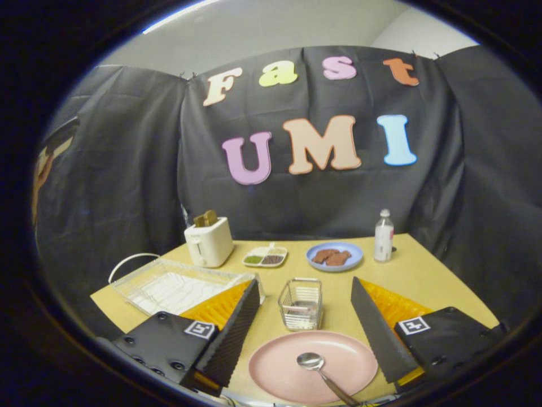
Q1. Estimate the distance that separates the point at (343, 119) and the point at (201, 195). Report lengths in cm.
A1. I'd say 96.6cm.

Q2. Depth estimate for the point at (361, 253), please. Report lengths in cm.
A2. Depth: 56.8cm.

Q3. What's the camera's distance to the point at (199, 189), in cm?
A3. That's 113.3cm.

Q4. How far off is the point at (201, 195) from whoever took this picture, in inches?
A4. 44.8in from the camera.

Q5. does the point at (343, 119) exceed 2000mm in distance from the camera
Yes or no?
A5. No

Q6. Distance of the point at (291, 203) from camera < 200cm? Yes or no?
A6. Yes

